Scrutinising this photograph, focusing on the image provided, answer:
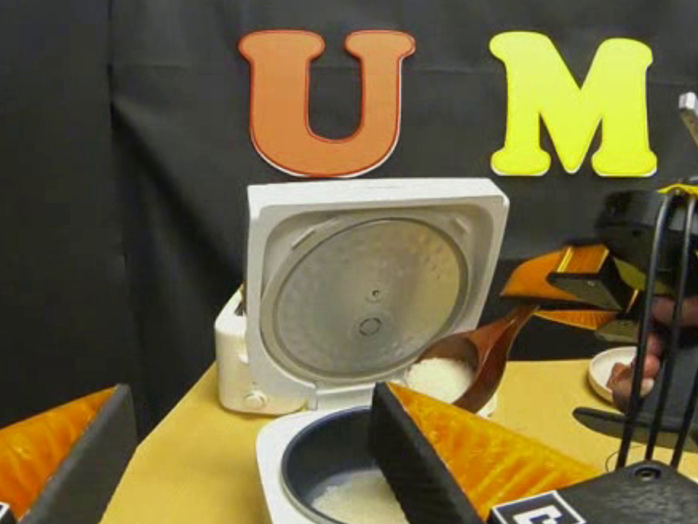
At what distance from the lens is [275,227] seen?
1.174 ft

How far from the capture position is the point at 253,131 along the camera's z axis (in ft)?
2.741

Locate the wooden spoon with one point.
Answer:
[475,365]

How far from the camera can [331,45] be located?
792 millimetres

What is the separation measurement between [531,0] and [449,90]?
0.811 ft

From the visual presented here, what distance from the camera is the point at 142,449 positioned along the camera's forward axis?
0.536 m

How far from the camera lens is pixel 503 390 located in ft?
2.399

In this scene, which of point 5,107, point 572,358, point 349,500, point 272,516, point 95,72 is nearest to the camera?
point 272,516

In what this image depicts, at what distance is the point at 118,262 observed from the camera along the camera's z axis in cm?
87.1

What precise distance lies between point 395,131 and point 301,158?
170 mm

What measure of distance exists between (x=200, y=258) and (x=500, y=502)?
0.867 metres

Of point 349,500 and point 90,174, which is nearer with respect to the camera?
point 349,500

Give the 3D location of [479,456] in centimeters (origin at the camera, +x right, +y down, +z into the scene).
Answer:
(3.3, 5.4, 11.3)

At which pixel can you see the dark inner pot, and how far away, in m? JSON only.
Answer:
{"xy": [345, 486], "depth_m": 0.446}

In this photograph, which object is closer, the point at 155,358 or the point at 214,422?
the point at 214,422

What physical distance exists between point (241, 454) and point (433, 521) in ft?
1.708

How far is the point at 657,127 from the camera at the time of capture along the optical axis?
783 mm

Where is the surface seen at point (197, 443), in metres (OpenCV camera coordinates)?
(-0.173, 0.259, 0.571)

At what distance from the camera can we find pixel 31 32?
23.34 inches
